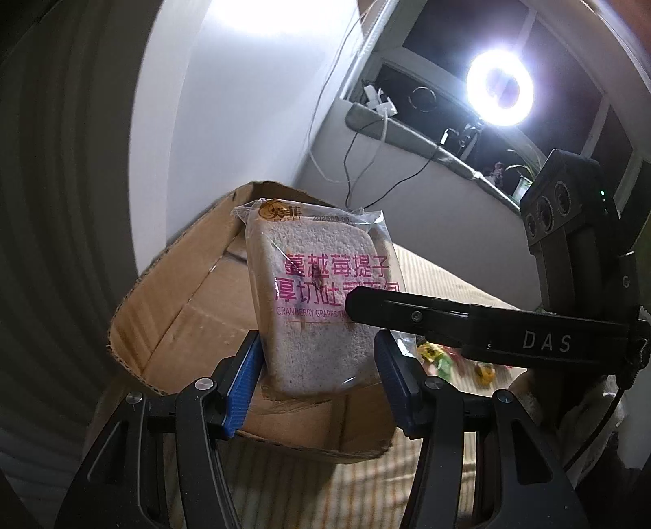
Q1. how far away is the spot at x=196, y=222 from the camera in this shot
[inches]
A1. Around 7.2 inches.

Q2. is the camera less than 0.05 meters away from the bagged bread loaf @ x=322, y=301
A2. No.

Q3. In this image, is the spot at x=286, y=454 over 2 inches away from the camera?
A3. Yes.

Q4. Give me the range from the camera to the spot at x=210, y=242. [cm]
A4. Around 21.5 centimeters.

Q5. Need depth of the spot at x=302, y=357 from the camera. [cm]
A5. Estimated at 11.1 centimeters.

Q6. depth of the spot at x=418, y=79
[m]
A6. Maybe 1.021 meters.

